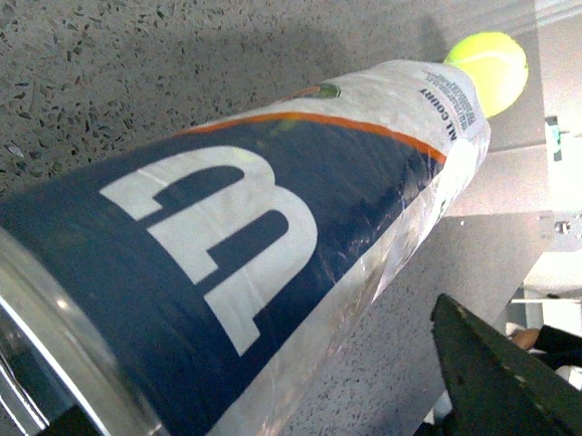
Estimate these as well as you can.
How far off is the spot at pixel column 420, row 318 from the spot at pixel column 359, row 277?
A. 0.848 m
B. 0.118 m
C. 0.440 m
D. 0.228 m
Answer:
D. 0.228 m
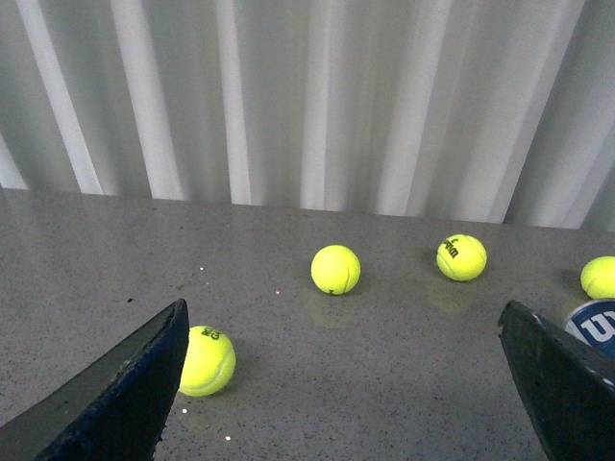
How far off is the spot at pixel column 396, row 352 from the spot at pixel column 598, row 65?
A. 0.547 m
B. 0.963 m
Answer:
A. 0.547 m
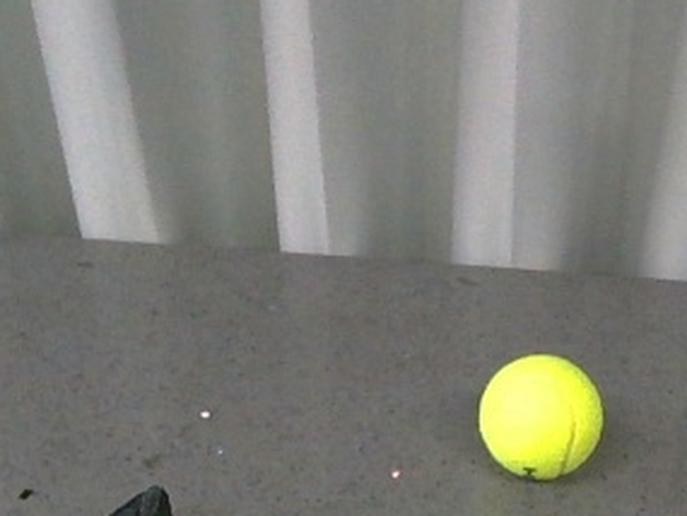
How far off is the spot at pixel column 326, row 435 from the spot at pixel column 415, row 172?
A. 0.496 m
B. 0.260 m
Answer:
B. 0.260 m
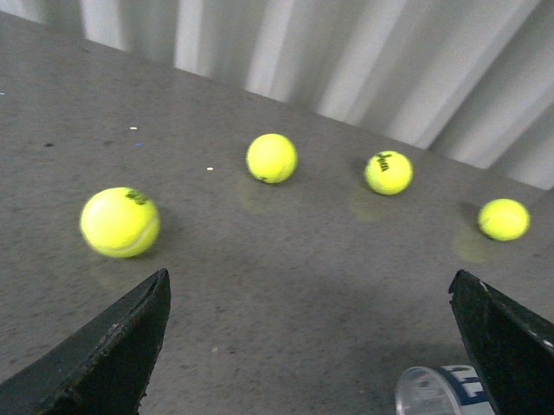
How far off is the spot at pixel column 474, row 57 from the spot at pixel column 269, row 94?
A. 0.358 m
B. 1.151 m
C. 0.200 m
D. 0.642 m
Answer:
A. 0.358 m
